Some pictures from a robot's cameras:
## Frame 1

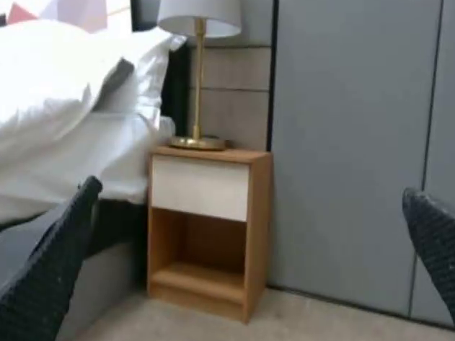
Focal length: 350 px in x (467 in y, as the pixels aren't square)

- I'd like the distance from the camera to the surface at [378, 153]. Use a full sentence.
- Looking through the camera, the surface at [378, 153] is about 1.27 m away.
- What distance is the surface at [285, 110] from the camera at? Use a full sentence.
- The camera sees the surface at [285, 110] at a depth of 1.37 m.
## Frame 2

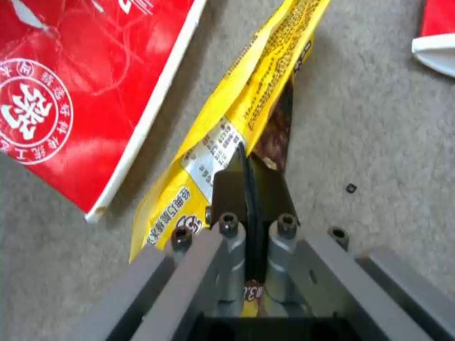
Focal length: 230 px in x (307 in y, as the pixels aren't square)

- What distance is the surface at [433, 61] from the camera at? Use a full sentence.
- Seen from the camera, the surface at [433, 61] lies at a depth of 0.13 m.
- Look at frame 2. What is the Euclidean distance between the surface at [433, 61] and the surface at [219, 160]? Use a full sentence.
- The 3D distance between the surface at [433, 61] and the surface at [219, 160] comes to 0.13 m.
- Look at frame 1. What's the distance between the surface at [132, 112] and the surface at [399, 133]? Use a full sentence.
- The vector from the surface at [132, 112] to the surface at [399, 133] has a length of 0.93 m.
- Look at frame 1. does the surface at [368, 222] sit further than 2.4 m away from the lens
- no
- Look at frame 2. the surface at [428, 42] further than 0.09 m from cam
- yes
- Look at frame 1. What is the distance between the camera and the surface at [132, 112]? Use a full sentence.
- The surface at [132, 112] sits 1.21 m from the camera.
